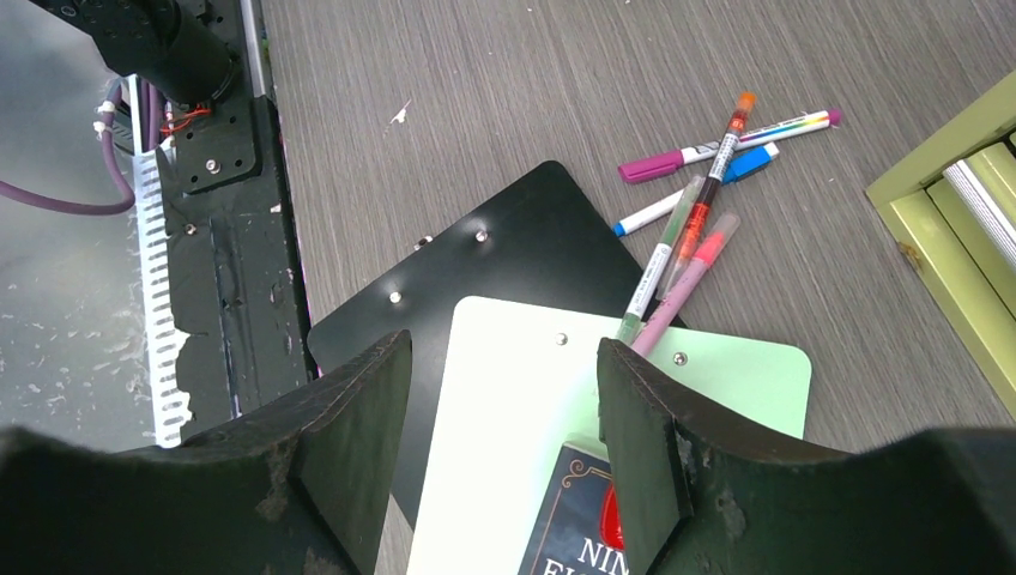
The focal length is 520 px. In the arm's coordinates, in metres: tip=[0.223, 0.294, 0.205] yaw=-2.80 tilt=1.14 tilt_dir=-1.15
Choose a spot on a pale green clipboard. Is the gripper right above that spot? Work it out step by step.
Pale green clipboard: pixel (516, 404)
Going straight down, the gripper lands at: (554, 386)
Gap right in the image ≈ -0.024 m
Gap up in the image ≈ -0.011 m
Image right, in the arm's axes = (cos(yaw), sin(yaw)) = (cos(-2.80), sin(-2.80)) = (-0.942, -0.335)
Image up, in the arm's axes = (-sin(yaw), cos(yaw)) = (0.335, -0.942)
Move = gap right × image right + gap up × image up = -0.024 × (-0.942, -0.335) + (-0.011) × (0.335, -0.942) = (0.019, 0.018) m
Target = tip + move = (0.223, 0.294) + (0.019, 0.018) = (0.242, 0.312) m
Distance to move = √(0.019² + 0.018²) = 0.026 m
Lined up (within 0.02 m)? 0.026 ≥ 0.02, so no
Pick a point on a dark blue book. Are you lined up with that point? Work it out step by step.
Dark blue book: pixel (566, 550)
Going straight down, the gripper lands at: (554, 386)
Gap right in the image ≈ 0.005 m
Gap up in the image ≈ -0.093 m
Image right, in the arm's axes = (cos(yaw), sin(yaw)) = (cos(-2.80), sin(-2.80)) = (-0.942, -0.335)
Image up, in the arm's axes = (-sin(yaw), cos(yaw)) = (0.335, -0.942)
Move = gap right × image right + gap up × image up = 0.005 × (-0.942, -0.335) + (-0.093) × (0.335, -0.942) = (-0.036, 0.086) m
Target = tip + move = (0.223, 0.294) + (-0.036, 0.086) = (0.187, 0.380) m
Distance to move = √((-0.036)² + 0.086²) = 0.093 m
Lined up (within 0.02 m)? 0.093 ≥ 0.02, so no
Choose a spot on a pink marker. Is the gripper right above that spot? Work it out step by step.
Pink marker: pixel (707, 252)
Going straight down, the gripper lands at: (554, 386)
Gap right in the image ≈ 0.096 m
Gap up in the image ≈ 0.079 m
Image right, in the arm's axes = (cos(yaw), sin(yaw)) = (cos(-2.80), sin(-2.80)) = (-0.942, -0.335)
Image up, in the arm's axes = (-sin(yaw), cos(yaw)) = (0.335, -0.942)
Move = gap right × image right + gap up × image up = 0.096 × (-0.942, -0.335) + 0.079 × (0.335, -0.942) = (-0.064, -0.107) m
Target = tip + move = (0.223, 0.294) + (-0.064, -0.107) = (0.159, 0.187) m
Distance to move = √((-0.064)² + (-0.107)²) = 0.125 m
Lined up (within 0.02 m)? 0.125 ≥ 0.02, so no
